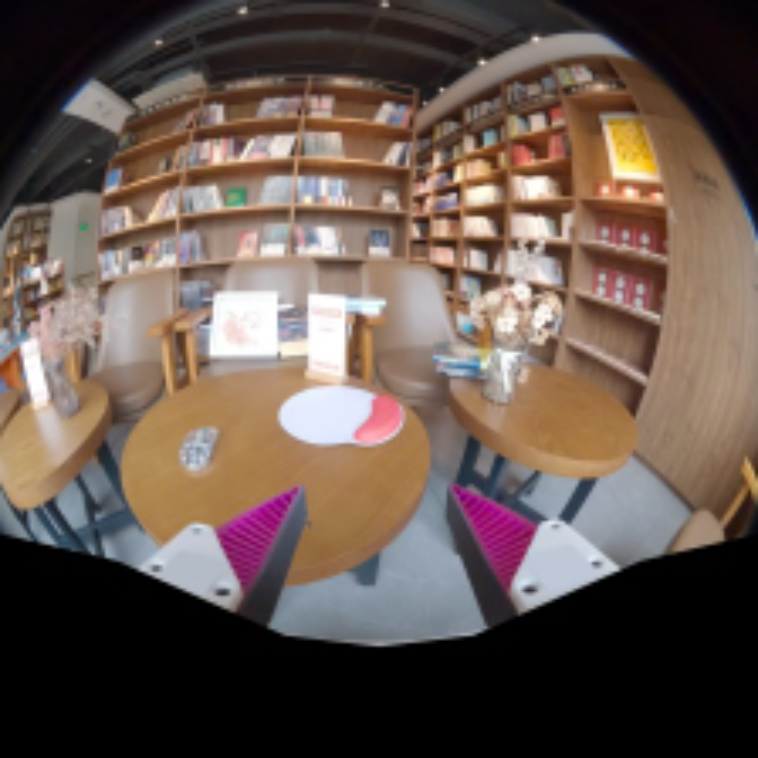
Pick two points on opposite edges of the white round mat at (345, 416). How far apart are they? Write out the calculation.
Real span ≈ 25.2 cm
Edges: (279, 416), (404, 416)
Apparent span = 404 - 279 = 125 px
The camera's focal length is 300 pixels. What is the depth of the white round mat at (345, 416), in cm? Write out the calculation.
Distance = focal length * real span / apparent span = 300 * 25.2 / 125 = 60.5 cm
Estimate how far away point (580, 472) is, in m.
0.48
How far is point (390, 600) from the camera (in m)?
0.66
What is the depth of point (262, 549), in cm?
9.1
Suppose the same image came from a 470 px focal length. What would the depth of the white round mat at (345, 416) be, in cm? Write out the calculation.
Distance = focal length * real span / apparent span = 470 * 25.2 / 125 = 94.8 cm
